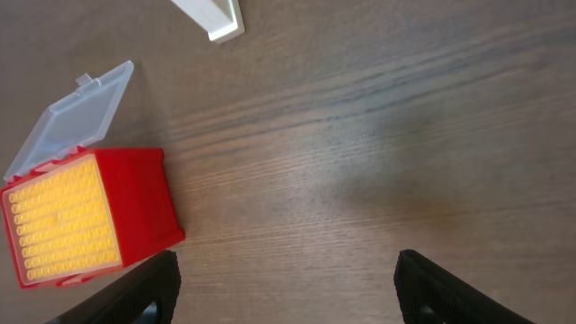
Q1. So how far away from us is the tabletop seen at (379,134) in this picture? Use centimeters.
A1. 18.9

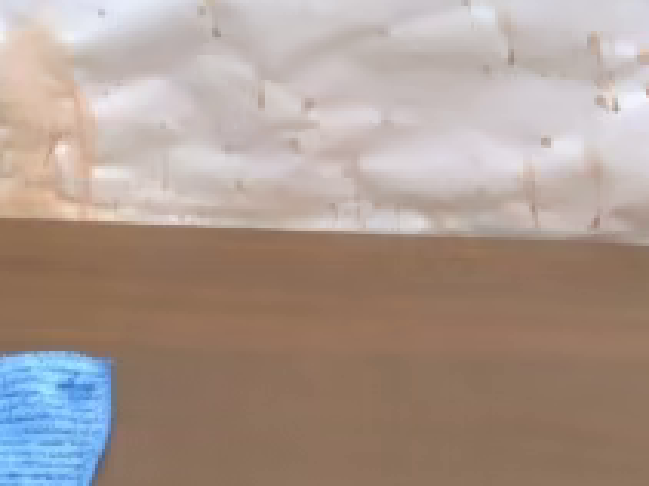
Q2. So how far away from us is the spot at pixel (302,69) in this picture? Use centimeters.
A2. 60.2

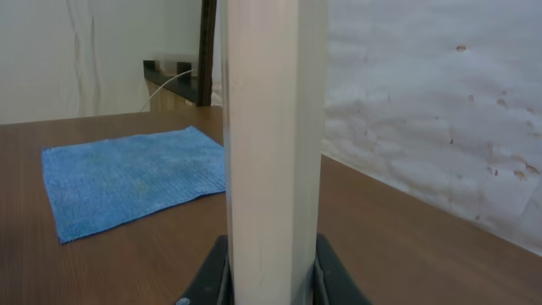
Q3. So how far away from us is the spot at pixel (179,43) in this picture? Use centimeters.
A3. 168.8

